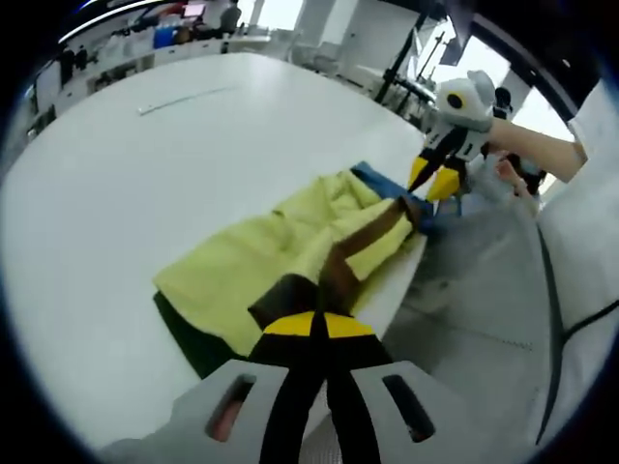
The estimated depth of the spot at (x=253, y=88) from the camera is 438 mm.
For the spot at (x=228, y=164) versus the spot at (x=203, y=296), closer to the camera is the spot at (x=203, y=296).
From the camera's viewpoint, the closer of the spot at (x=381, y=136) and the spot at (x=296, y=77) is the spot at (x=381, y=136).
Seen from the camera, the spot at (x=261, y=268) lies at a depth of 177 mm.
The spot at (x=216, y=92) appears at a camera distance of 381 mm.
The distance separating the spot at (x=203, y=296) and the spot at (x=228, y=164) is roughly 179 mm.
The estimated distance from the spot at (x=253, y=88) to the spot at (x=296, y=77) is 253 mm.
